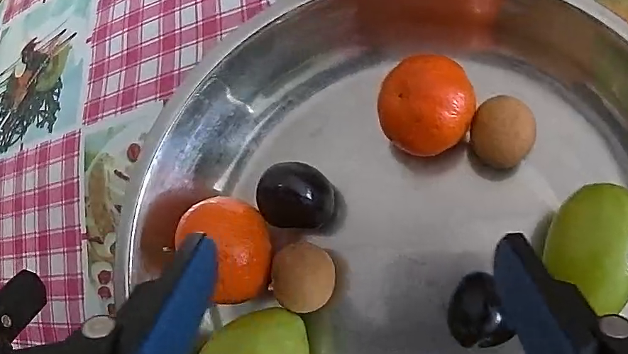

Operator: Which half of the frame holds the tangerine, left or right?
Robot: Right.
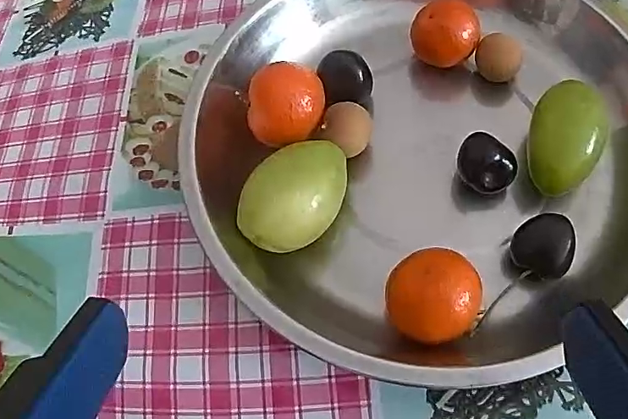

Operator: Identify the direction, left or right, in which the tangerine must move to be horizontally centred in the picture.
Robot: Left.
